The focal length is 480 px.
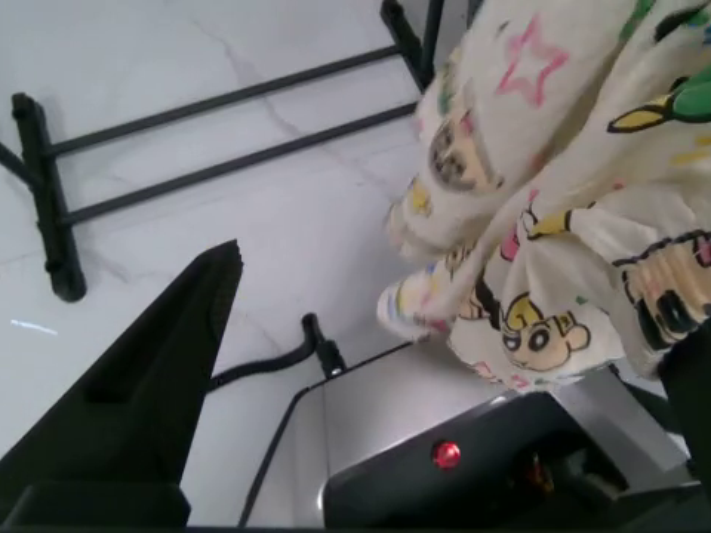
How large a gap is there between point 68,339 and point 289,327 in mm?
341

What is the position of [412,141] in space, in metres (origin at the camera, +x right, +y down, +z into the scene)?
(0.110, -0.239, 0.925)

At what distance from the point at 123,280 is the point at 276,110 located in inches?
16.29

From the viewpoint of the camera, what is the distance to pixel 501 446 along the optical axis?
49.6 cm

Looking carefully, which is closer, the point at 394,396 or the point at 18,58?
the point at 394,396

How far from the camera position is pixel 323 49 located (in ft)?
3.248

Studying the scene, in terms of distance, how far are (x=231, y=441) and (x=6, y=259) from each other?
0.481 m

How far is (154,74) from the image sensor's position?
956 mm

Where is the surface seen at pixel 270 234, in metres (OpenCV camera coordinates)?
(-0.146, -0.055, 0.856)

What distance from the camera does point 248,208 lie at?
0.871 metres

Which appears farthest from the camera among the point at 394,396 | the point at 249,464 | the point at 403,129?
the point at 403,129

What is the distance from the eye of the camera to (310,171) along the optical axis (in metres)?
0.900

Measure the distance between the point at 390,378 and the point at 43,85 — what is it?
34.32 inches

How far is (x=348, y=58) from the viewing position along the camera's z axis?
38.77 inches

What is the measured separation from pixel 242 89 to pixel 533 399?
775 mm

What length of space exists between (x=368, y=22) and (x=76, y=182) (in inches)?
25.35

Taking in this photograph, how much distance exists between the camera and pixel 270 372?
2.527 feet

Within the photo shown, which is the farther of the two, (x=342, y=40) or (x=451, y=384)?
(x=342, y=40)

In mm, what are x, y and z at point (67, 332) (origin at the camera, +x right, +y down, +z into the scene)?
(-451, 104, 788)

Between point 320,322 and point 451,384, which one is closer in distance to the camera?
point 451,384

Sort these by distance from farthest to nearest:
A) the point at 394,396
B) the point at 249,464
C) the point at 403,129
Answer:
1. the point at 403,129
2. the point at 249,464
3. the point at 394,396

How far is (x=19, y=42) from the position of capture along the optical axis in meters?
0.955

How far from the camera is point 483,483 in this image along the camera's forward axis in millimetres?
488
